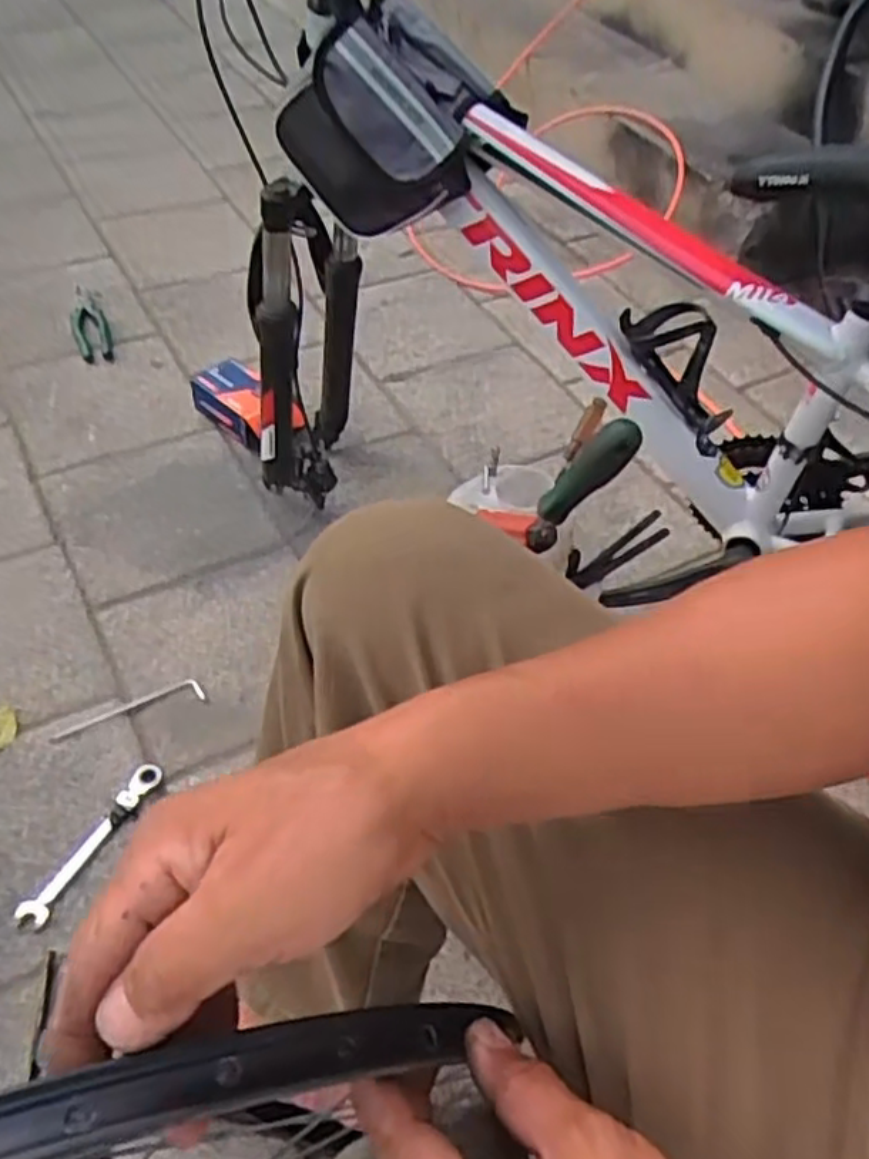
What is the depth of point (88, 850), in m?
0.837
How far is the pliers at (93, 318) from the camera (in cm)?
137.6
